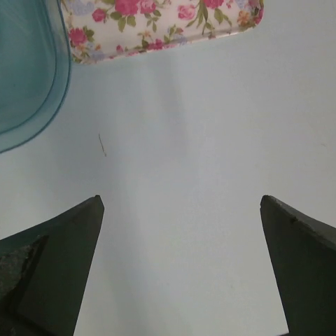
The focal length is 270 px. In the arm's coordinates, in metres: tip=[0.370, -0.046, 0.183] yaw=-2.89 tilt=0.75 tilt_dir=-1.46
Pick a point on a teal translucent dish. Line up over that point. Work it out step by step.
Teal translucent dish: at (6, 70)
Going straight down, the gripper lands at: (163, 164)
Offset right in the image ≈ -0.159 m
Offset up in the image ≈ 0.104 m
Image right, in the arm's axes = (cos(yaw), sin(yaw)) = (cos(-2.89), sin(-2.89)) = (-0.969, -0.249)
Image up, in the arm's axes = (-sin(yaw), cos(yaw)) = (0.249, -0.969)
Move = offset right * image right + offset up * image up = -0.159 * (-0.969, -0.249) + 0.104 * (0.249, -0.969) = (0.180, -0.061) m
New position = tip + move = (0.370, -0.046) + (0.180, -0.061) = (0.550, -0.107) m
Distance to move = sqrt(0.180^2 + (-0.061)^2) = 0.190 m
Lined up to begin with (within 0.02 m)? 0.190 >= 0.02, so no
